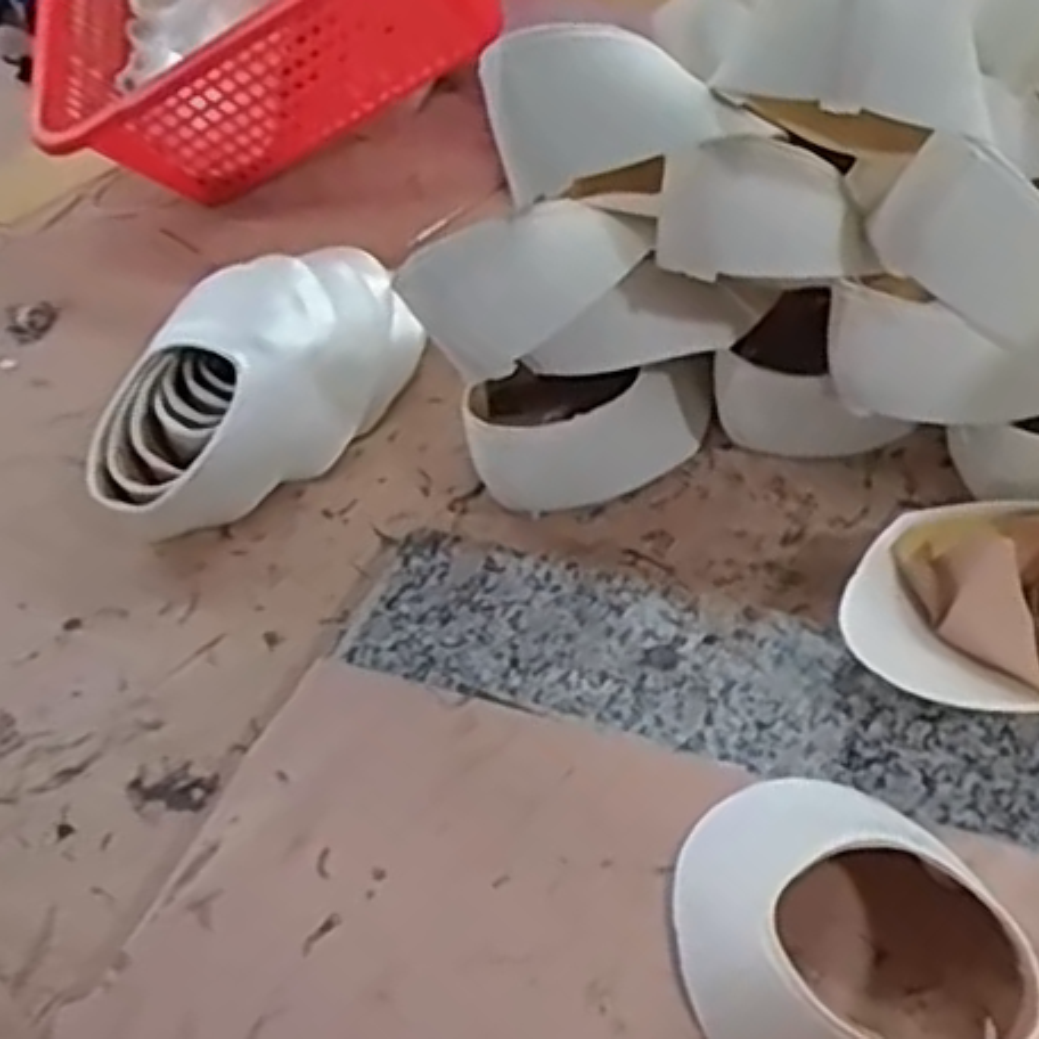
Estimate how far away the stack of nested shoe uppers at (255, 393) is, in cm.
67.7
